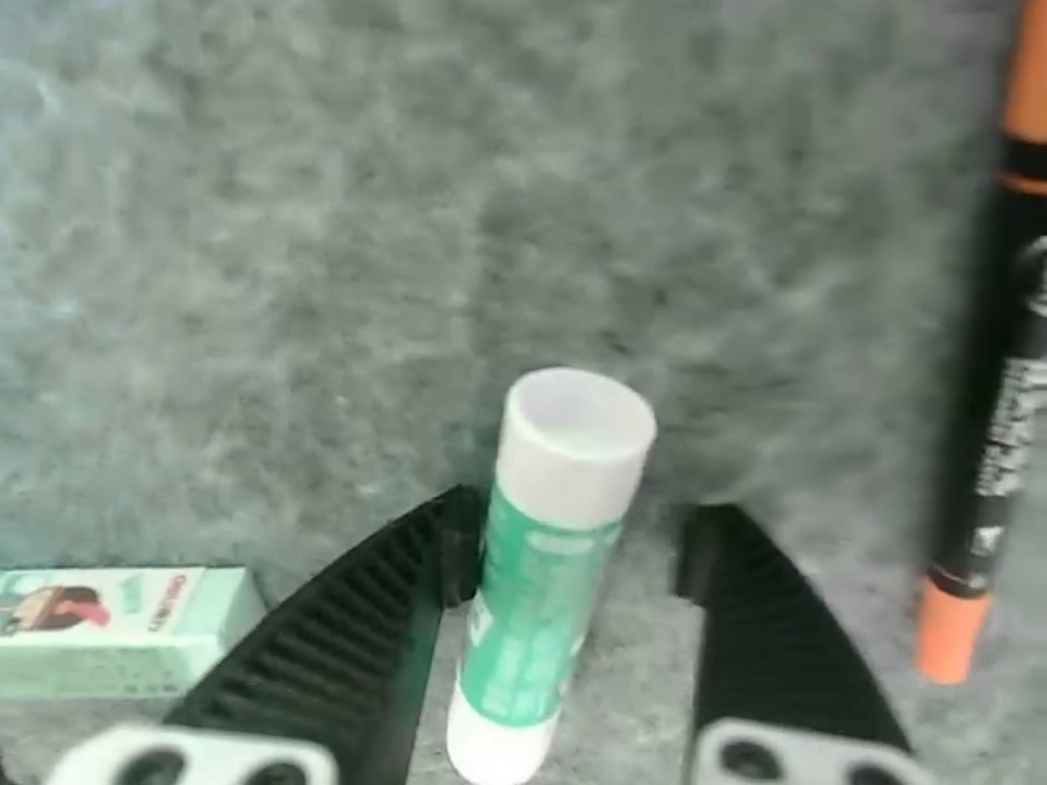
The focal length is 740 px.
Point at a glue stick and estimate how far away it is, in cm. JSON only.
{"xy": [540, 605], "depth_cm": 10.6}
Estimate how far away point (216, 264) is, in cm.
9.6
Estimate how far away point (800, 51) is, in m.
0.083
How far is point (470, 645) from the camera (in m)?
0.118
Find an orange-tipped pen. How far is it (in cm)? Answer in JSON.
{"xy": [998, 393], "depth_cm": 9.7}
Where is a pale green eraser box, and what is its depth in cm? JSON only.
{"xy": [123, 628], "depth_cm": 11.6}
